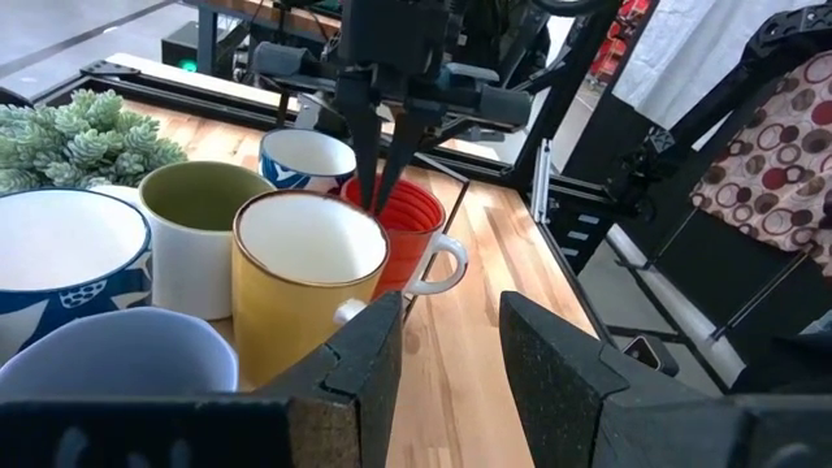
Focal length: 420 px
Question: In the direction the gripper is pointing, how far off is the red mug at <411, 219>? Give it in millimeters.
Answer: 247mm

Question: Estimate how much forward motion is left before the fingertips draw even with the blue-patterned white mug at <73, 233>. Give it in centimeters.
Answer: 10.9cm

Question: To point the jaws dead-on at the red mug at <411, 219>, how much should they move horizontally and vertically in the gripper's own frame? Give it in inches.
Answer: 0.7in left; 2.1in down

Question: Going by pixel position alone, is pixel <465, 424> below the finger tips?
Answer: Yes

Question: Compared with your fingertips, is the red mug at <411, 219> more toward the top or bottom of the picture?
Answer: Top

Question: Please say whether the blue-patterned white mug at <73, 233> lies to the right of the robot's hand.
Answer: No

